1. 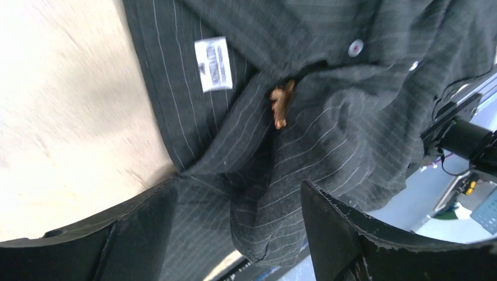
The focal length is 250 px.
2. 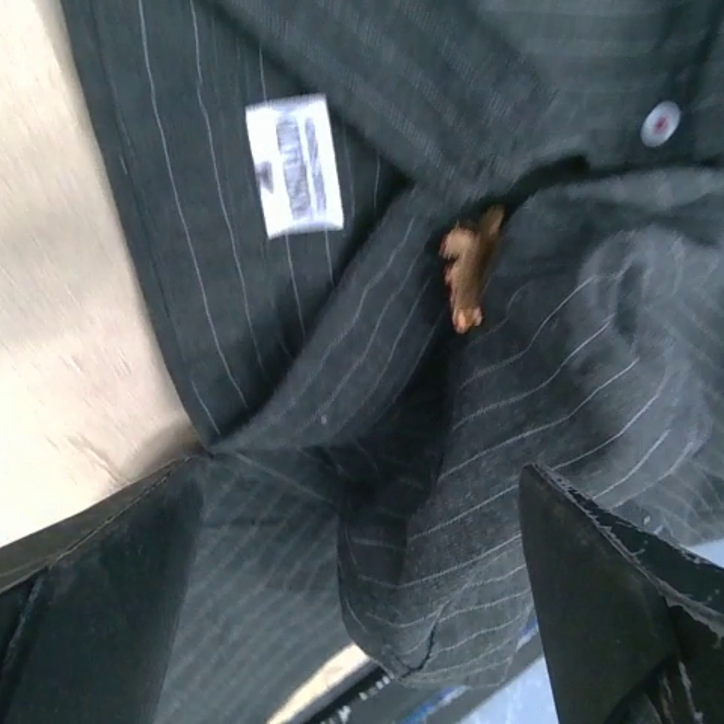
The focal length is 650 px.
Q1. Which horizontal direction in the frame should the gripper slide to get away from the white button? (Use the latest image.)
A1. left

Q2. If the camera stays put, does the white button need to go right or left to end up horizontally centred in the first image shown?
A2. left

